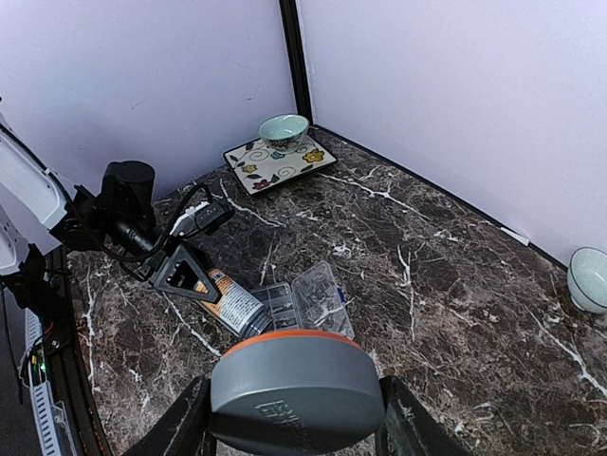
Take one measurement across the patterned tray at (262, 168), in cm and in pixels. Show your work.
Physical span ≈ 20.3 cm
Edges: (236, 174), (318, 143)
Span in pixels = √((318 - 236)² + (174 - 143)²) = 88 px
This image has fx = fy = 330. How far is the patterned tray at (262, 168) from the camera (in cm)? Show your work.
Depth = focal length · physical span / span in pixels = 330 · 20.3 / 88 = 76.1 cm
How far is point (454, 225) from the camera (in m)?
0.52
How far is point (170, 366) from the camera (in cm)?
41.0
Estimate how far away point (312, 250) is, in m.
0.53
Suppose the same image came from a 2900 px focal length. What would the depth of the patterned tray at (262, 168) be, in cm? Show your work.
Depth = focal length · physical span / span in pixels = 2900 · 20.3 / 88 = 669.0 cm
